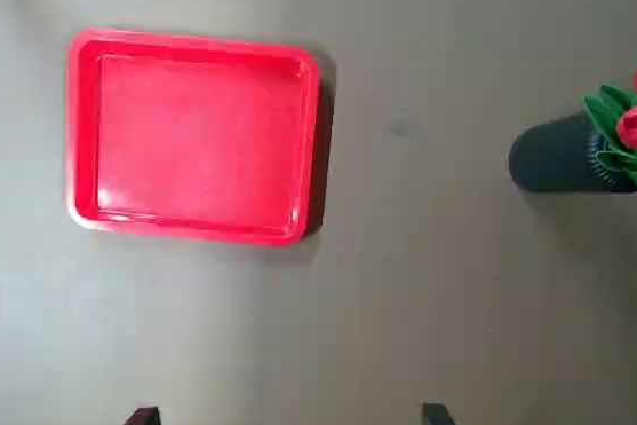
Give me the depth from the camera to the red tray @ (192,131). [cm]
The depth of the red tray @ (192,131) is 62.0 cm.
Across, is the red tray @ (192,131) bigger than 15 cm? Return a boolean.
True
